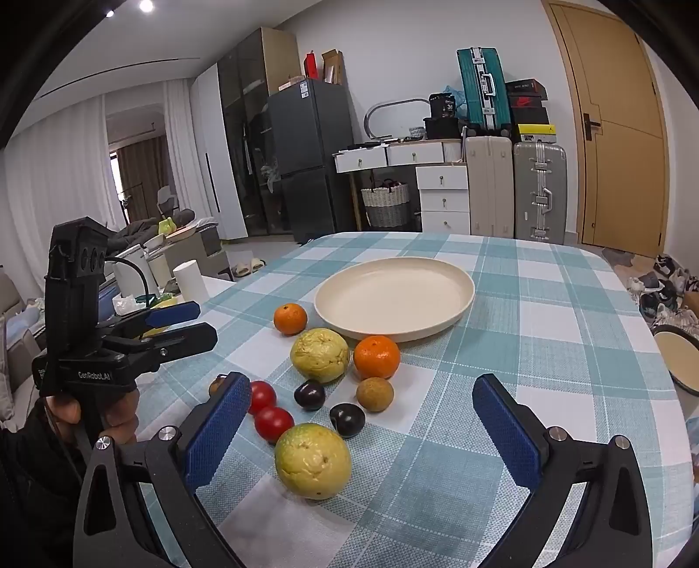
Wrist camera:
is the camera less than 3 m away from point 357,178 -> yes
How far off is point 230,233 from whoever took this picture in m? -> It's roughly 3.25 m from the lens.
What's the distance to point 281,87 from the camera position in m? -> About 1.76 m from the camera.
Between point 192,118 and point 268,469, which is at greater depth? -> Point 192,118 is the farther one.
